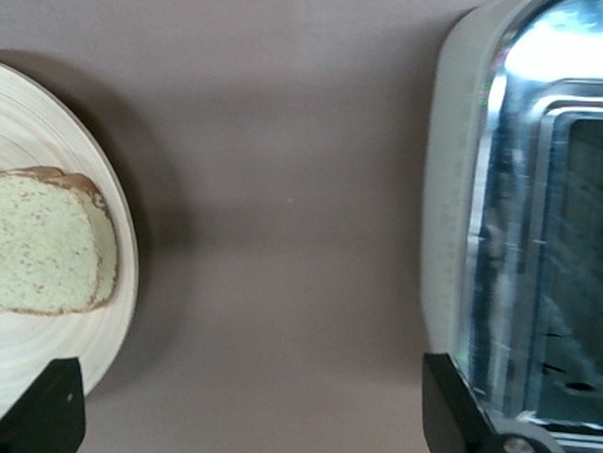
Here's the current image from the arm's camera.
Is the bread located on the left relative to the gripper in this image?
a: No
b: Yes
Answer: b
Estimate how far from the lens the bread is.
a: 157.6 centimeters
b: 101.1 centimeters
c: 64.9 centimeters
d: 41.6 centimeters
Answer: d
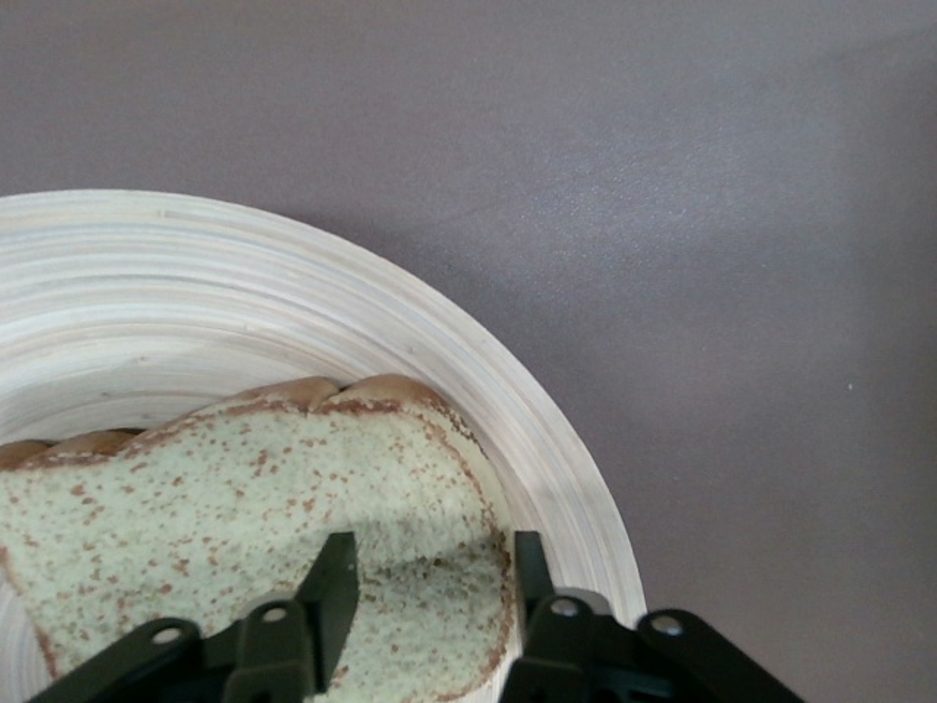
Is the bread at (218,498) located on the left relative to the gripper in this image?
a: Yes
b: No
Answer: a
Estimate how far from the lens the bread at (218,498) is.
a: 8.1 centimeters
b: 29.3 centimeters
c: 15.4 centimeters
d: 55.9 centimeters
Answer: c
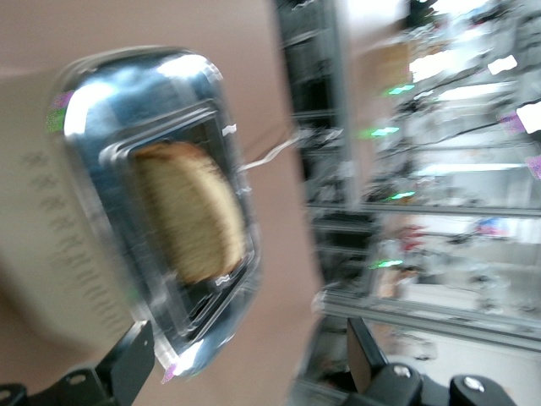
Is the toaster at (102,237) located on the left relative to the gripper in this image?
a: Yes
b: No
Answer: a
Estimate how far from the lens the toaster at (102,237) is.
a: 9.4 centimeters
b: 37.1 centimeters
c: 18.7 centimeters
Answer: c
